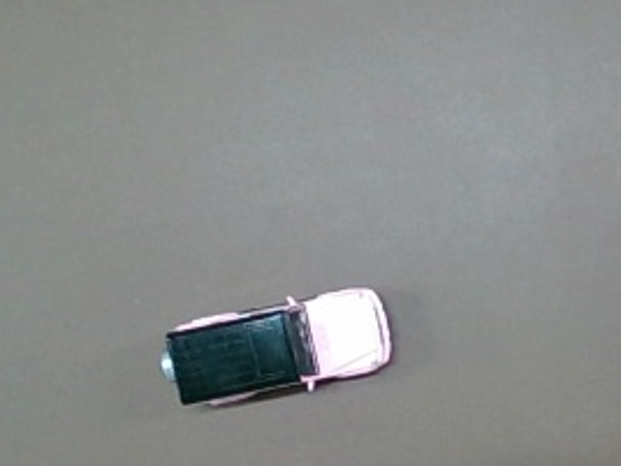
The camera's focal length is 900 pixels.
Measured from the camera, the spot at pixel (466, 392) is 54.4 cm away.
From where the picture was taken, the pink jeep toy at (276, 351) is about 52.8 cm away.
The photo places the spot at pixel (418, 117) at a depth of 55.8 cm.
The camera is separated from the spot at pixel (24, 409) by 59.5 cm.
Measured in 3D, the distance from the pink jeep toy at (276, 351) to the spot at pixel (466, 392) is 11.9 cm.
